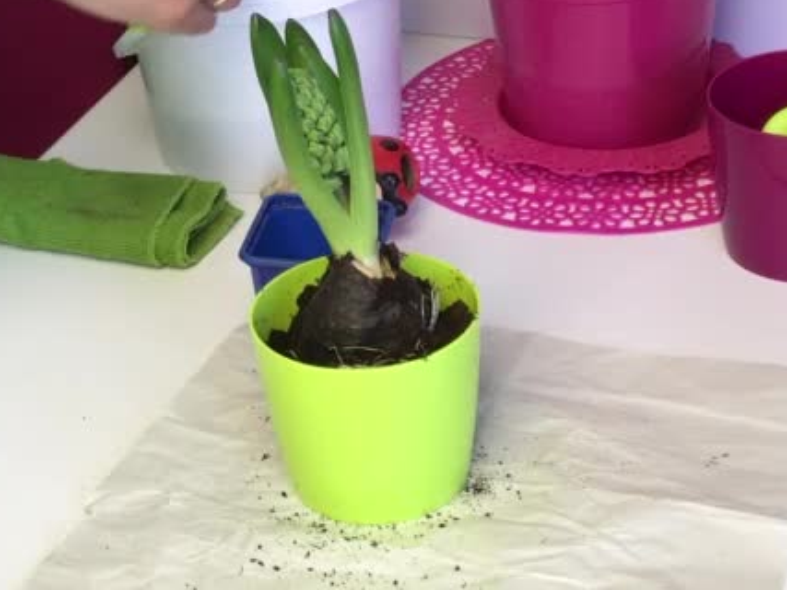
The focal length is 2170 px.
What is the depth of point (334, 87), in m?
1.24
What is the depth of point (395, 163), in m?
1.47
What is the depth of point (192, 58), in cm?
151.4
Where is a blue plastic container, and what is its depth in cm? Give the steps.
Position in the image: (292, 236)
Edge pixels: (238, 253), (393, 207)
Size in pixels = sqrt((393 - 238)^2 + (253 - 207)^2) = 162 px
Physical size ≈ 10.5 cm
Depth = focal length * physical size / size in pixels = 2170 * 10.5 / 162 = 140.6 cm
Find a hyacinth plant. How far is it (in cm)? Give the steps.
Position in the image: (340, 205)
Edge pixels: (295, 21), (376, 364)
Size in pixels = sqrt((376 - 295)^2 + (364 - 21)^2) = 352 px
Physical size ≈ 20.0 cm
Depth = focal length * physical size / size in pixels = 2170 * 20.0 / 352 = 123.3 cm
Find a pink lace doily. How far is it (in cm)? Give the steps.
Position in the image: (507, 144)
Edge pixels: (404, 89), (703, 155)
Size in pixels = sqrt((703 - 404)^2 + (155 - 89)^2) = 306 px
Physical size ≈ 22.8 cm
Depth = focal length * physical size / size in pixels = 2170 * 22.8 / 306 = 161.7 cm
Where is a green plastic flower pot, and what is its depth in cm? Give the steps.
Position in the image: (373, 412)
Edge pixels: (282, 273), (435, 507)
Size in pixels = sqrt((435 - 282)^2 + (507 - 273)^2) = 280 px
Physical size ≈ 15.7 cm
Depth = focal length * physical size / size in pixels = 2170 * 15.7 / 280 = 121.7 cm
